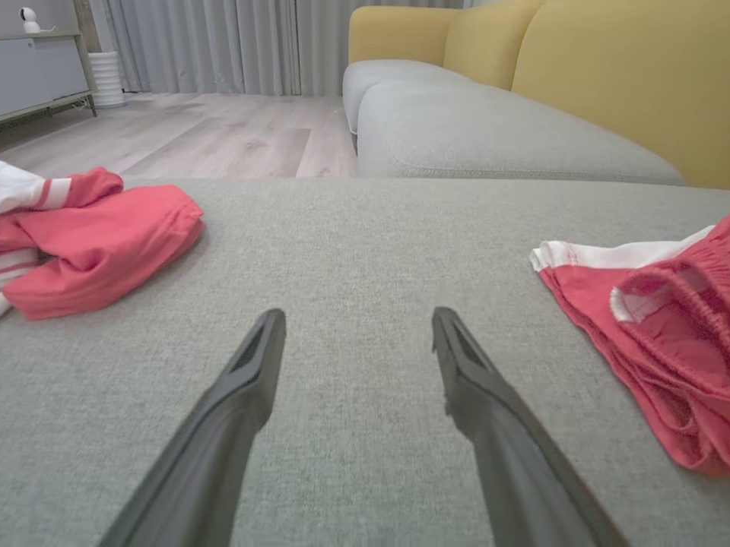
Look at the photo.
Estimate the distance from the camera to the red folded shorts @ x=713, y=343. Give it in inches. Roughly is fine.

6

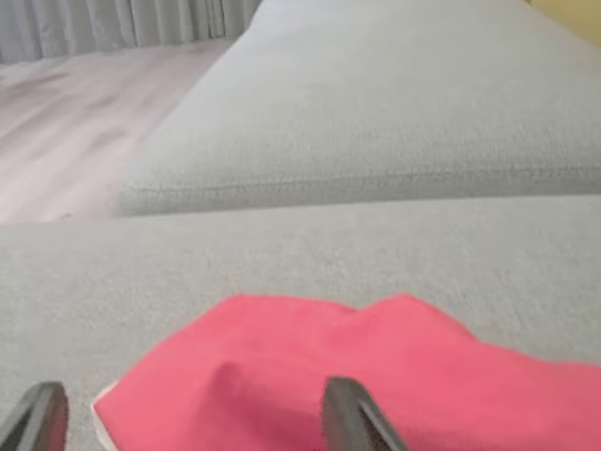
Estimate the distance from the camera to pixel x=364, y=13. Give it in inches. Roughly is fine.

46

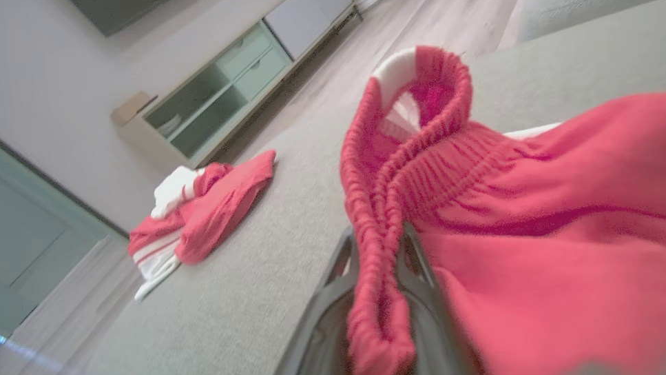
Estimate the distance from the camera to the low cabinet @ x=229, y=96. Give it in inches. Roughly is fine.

86

